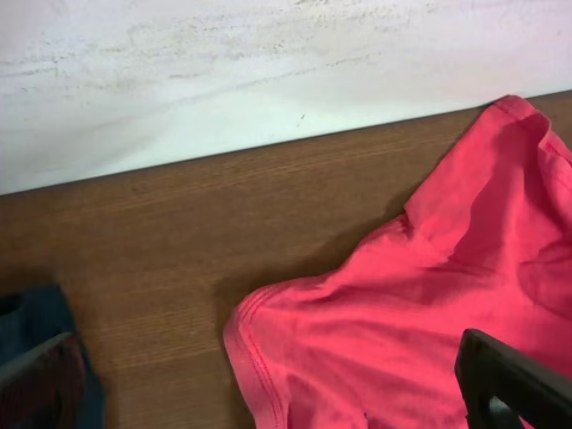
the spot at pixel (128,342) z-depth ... 27.6cm.
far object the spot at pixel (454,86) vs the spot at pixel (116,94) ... The spot at pixel (454,86).
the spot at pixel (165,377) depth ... 27.2cm.
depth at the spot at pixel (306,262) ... 29.9cm.
